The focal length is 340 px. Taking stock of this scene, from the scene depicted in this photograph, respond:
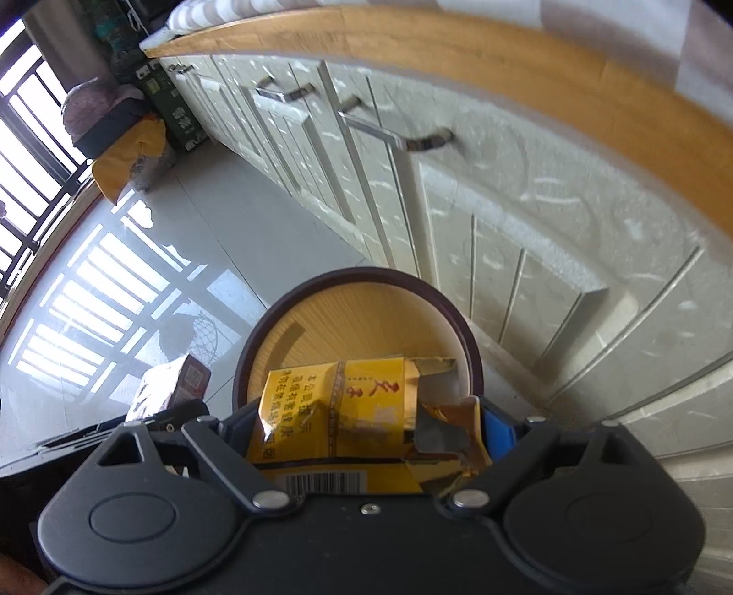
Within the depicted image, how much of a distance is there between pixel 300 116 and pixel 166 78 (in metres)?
1.059

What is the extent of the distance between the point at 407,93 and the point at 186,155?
1.346 metres

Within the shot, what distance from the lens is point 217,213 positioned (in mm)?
886

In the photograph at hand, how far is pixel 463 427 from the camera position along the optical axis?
0.110 metres

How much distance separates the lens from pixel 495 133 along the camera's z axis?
15.8 cm

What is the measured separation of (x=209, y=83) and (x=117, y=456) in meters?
0.752

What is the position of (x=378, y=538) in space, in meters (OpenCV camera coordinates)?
(0.001, 0.036, 0.047)

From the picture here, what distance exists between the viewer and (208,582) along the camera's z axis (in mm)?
34

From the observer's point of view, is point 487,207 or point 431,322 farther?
point 431,322

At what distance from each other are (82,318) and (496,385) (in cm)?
133.2

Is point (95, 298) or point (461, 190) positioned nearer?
point (461, 190)

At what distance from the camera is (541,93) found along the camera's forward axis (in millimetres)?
87

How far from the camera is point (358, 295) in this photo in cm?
37.9

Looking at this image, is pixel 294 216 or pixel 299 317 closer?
pixel 299 317

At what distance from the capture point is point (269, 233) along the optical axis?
0.789 m

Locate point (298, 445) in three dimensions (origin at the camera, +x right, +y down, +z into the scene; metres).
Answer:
(-0.024, 0.041, 0.101)

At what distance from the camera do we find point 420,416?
0.112 meters

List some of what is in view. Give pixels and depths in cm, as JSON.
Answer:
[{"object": "round wooden bin", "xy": [293, 297], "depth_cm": 36.0}, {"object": "torn yellow cigarette pack", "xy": [339, 412], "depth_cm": 10.9}]
